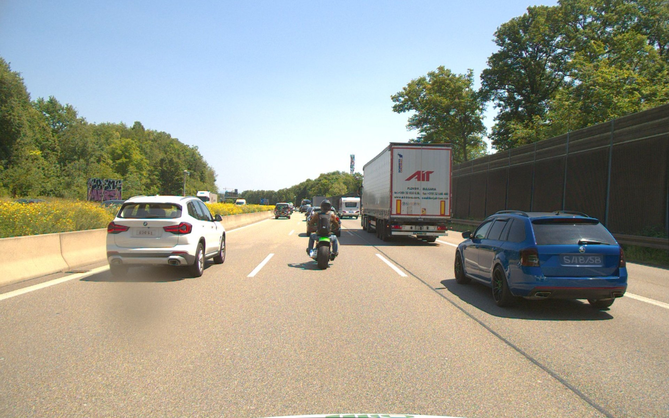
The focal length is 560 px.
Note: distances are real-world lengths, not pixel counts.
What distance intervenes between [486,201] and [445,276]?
27170 mm

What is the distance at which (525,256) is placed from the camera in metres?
8.19

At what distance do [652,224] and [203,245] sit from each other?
1596 centimetres

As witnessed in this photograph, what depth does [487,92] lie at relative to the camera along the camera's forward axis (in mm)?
72531

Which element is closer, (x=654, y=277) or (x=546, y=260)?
(x=546, y=260)

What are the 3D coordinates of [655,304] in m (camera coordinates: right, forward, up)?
(5.15, 9.20, -1.55)

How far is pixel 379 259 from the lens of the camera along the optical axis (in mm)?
16537

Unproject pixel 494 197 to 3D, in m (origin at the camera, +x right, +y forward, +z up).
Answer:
(10.26, 37.23, 0.50)

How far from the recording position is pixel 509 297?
8.52m

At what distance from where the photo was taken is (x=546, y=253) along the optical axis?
7851mm

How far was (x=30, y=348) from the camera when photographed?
5898mm

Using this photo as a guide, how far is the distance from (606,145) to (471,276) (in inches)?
612

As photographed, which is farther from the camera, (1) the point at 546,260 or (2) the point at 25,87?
(2) the point at 25,87

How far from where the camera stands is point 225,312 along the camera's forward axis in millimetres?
8041

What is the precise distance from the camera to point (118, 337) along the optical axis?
6607 mm

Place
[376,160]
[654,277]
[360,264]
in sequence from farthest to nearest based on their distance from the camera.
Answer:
[376,160] > [360,264] > [654,277]

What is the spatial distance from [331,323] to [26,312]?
14.2 feet

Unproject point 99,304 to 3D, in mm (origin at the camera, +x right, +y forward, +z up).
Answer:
(-3666, 8566, -1441)

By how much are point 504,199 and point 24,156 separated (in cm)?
5326

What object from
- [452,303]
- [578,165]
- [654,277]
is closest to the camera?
[452,303]

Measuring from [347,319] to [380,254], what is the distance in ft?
35.6

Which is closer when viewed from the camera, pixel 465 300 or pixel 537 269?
pixel 537 269

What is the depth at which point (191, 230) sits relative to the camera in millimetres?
11169
